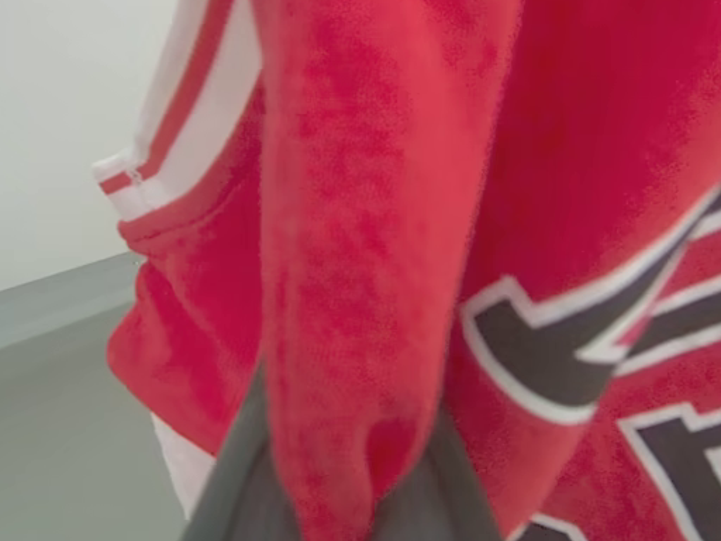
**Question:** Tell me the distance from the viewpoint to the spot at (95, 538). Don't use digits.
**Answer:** Sixty-four centimetres

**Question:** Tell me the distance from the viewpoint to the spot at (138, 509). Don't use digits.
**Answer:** Sixty-seven centimetres

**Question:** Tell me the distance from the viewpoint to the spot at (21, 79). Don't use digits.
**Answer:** Sixty-seven centimetres

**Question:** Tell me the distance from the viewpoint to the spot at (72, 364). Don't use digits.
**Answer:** Eighty centimetres

